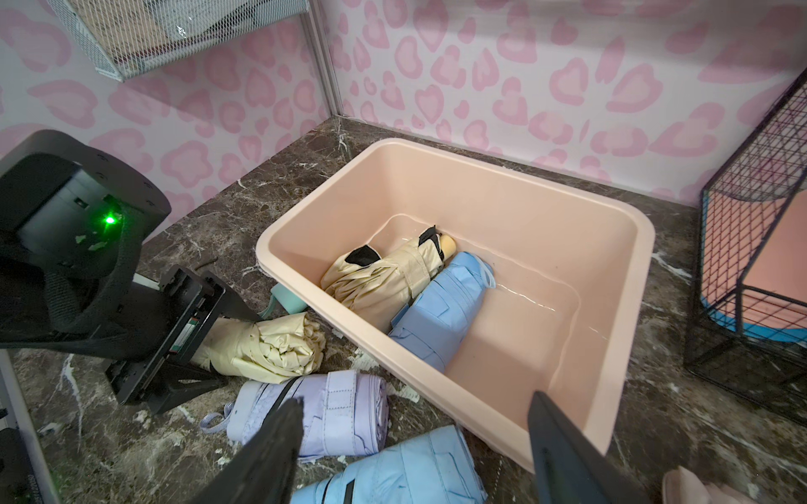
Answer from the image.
If this photo were cropped to just its right half, would most of the cream umbrella @ (271, 349) survive the crop?
no
Scanning the photo from its left edge to its right, does the centre come before or after the cream umbrella @ (271, 349)?
after
